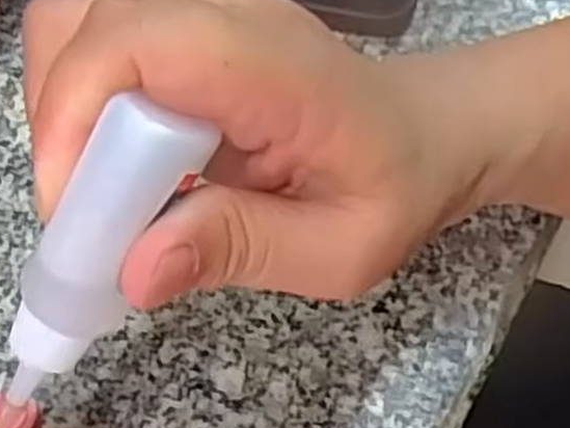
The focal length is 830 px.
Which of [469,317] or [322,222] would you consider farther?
[469,317]

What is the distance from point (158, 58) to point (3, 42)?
0.659ft

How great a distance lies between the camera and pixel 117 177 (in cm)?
14.7

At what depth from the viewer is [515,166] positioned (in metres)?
0.228

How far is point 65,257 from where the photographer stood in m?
0.153

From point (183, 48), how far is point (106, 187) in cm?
2.9

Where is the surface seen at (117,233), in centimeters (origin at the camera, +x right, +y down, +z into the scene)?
(-3.1, 0.3, 14.9)

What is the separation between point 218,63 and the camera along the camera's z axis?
0.152 metres

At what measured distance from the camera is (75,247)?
0.152 m

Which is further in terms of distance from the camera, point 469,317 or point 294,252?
point 469,317

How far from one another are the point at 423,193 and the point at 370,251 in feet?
0.066

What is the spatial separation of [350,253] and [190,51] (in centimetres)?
5.6

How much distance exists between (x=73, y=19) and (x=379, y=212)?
7.4 cm

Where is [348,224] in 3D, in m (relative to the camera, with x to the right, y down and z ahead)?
(0.013, 0.002, 0.176)

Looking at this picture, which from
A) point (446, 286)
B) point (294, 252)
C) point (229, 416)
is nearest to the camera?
point (294, 252)

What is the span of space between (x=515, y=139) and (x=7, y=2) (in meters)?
0.217

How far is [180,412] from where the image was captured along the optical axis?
0.257m

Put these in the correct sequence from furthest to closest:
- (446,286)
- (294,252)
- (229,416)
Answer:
(446,286) > (229,416) > (294,252)

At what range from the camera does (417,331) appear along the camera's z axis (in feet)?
0.906

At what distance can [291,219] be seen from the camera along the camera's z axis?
173 millimetres

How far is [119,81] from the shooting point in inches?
5.90

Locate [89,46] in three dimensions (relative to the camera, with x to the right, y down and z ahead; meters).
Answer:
(-0.035, -0.030, 0.148)

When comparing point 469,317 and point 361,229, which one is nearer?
point 361,229
